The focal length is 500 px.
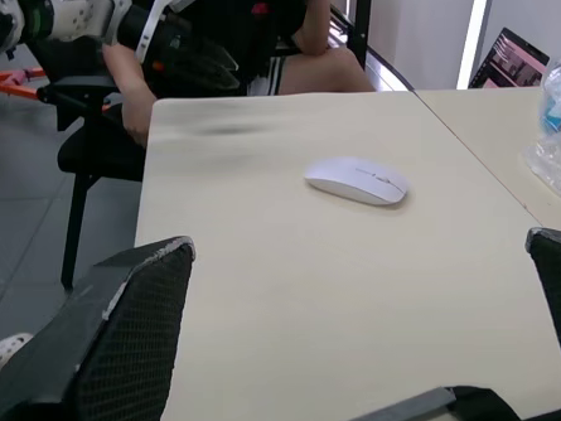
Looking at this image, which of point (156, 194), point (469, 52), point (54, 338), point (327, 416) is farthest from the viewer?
point (469, 52)

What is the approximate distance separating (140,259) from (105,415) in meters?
0.025

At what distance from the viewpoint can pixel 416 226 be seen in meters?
0.468

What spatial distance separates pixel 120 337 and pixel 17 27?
1.500ft

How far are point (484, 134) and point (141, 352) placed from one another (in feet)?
2.097

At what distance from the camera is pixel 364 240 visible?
1.469 feet

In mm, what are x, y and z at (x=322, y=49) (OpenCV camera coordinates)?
(105, -395, 1228)

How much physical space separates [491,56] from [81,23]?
100.1 centimetres

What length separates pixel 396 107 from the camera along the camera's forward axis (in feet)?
2.305

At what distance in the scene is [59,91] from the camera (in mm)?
1084

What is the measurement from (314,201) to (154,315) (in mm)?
422

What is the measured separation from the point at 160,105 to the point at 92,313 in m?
0.663

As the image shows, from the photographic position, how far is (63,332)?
0.215 ft

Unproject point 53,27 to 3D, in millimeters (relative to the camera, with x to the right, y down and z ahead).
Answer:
(-213, -173, 487)

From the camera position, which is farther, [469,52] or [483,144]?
[469,52]

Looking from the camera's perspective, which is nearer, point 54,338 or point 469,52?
point 54,338

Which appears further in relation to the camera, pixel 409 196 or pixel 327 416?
pixel 409 196

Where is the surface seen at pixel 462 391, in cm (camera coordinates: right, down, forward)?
(11.5, 11.5, 30.8)

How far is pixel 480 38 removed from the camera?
1.426 metres

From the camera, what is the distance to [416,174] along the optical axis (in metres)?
0.547

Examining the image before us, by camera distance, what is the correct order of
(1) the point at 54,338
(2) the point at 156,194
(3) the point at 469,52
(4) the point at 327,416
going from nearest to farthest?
(1) the point at 54,338 → (4) the point at 327,416 → (2) the point at 156,194 → (3) the point at 469,52

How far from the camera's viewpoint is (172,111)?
67.8cm

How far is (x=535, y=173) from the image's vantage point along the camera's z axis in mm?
552
